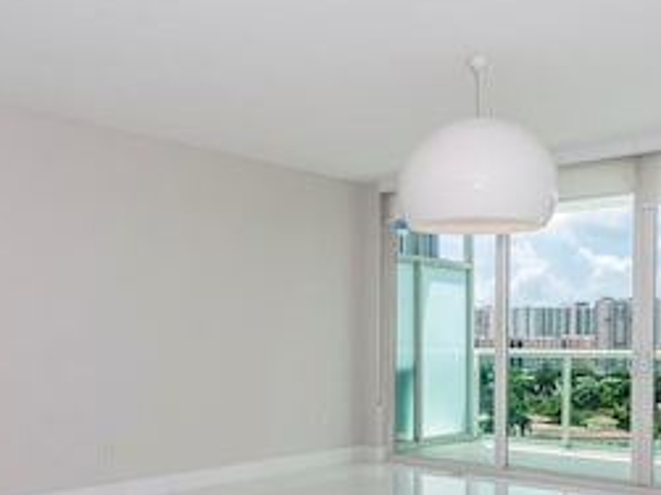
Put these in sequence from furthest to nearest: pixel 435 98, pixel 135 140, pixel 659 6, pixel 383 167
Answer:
pixel 383 167 > pixel 135 140 > pixel 435 98 > pixel 659 6

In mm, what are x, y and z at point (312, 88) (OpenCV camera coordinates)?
(-96, -848, 4375)

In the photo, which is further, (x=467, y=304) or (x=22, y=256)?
(x=467, y=304)

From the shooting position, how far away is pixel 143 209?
17.4ft

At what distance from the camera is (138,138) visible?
17.5 feet

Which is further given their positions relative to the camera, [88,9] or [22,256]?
[22,256]

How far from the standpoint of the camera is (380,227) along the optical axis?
6.83m

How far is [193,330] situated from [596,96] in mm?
3056

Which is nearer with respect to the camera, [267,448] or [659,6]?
[659,6]

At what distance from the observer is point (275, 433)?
5.93 m

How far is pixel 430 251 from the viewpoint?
6996mm

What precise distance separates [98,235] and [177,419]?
1.37 m

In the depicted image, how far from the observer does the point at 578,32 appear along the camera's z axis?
11.8 ft

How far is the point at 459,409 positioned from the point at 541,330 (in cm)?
125

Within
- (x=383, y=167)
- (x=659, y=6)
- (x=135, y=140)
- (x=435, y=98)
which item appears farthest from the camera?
(x=383, y=167)

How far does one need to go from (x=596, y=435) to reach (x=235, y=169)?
343 centimetres

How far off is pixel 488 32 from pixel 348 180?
10.8 feet

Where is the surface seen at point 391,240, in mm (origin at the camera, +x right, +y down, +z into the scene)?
(539, -30, 6809)

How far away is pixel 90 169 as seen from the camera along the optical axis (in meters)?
5.05

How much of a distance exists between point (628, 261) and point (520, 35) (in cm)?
249

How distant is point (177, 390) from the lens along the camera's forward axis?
5341 mm

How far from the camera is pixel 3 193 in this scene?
4.63 metres

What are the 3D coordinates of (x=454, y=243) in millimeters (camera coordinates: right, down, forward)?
(1131, -9, 7021)
